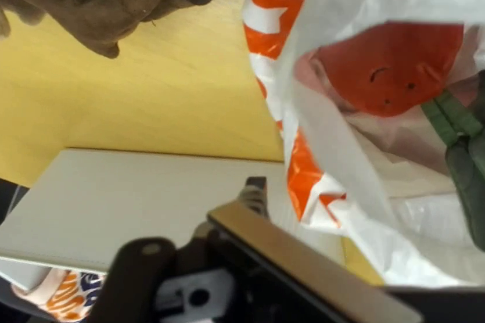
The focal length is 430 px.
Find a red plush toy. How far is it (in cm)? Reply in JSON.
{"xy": [386, 65], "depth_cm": 22.1}
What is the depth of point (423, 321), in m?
0.071
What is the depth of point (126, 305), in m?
0.082
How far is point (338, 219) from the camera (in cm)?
27.3
